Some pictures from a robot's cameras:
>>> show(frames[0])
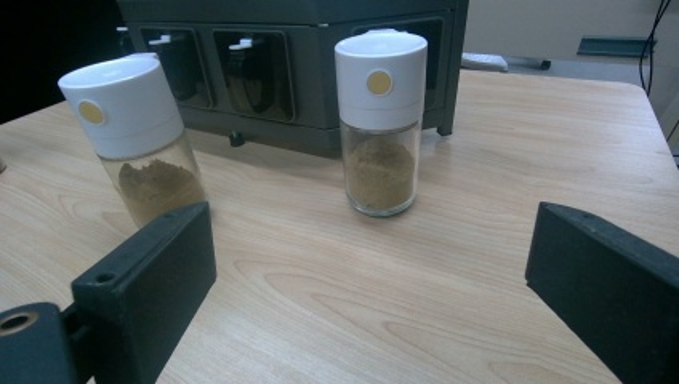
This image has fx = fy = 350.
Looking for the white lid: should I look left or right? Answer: left
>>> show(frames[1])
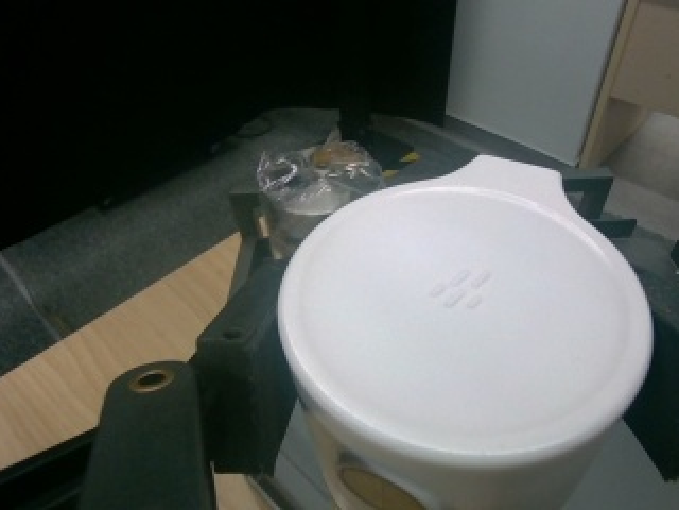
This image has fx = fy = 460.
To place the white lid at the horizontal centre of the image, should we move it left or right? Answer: left
